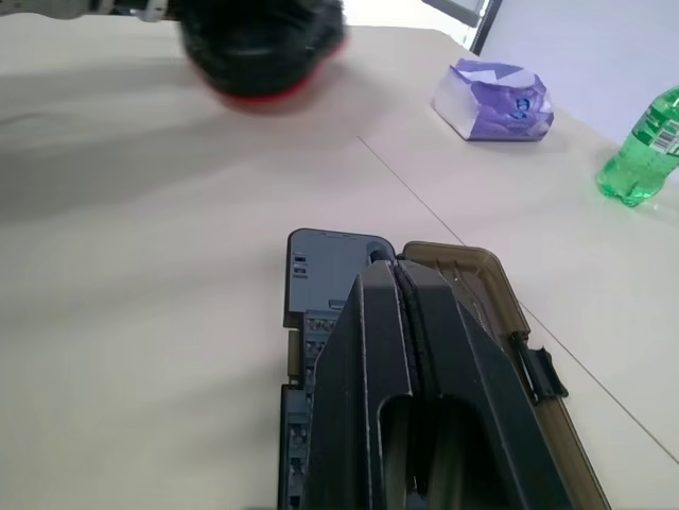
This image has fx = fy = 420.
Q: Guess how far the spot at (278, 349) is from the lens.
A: 9.9 in
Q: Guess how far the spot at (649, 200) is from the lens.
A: 20.1 in
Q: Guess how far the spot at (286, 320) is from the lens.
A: 10.1 in
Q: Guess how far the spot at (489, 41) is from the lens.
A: 35.8 in
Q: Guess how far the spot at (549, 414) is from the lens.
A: 10.1 in
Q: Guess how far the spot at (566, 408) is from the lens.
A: 10.3 in
